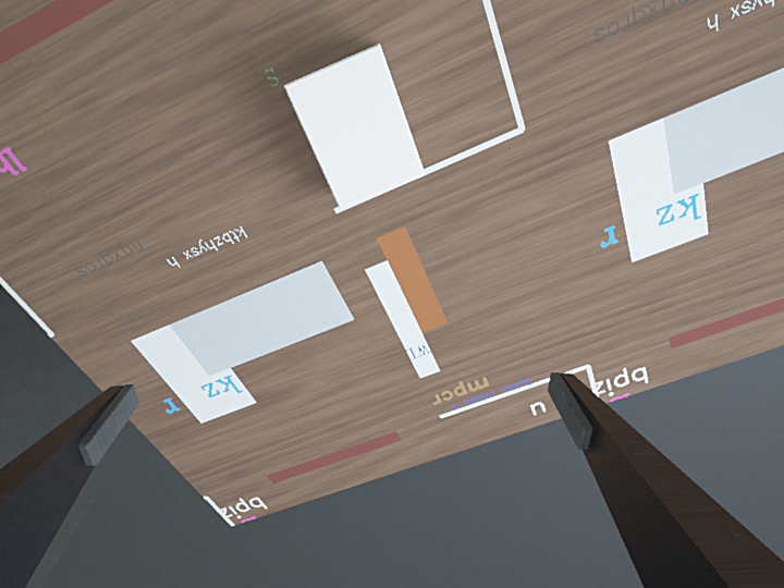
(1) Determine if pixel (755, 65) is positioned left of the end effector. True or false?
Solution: false
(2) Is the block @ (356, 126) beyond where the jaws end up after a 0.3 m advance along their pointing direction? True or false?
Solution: false
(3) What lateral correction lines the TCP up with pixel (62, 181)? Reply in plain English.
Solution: 0.181 m left, more or less.
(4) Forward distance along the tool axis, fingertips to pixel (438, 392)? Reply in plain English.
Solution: Something like 0.194 m.
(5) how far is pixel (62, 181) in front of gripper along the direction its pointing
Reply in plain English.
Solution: Looks like 0.187 m.
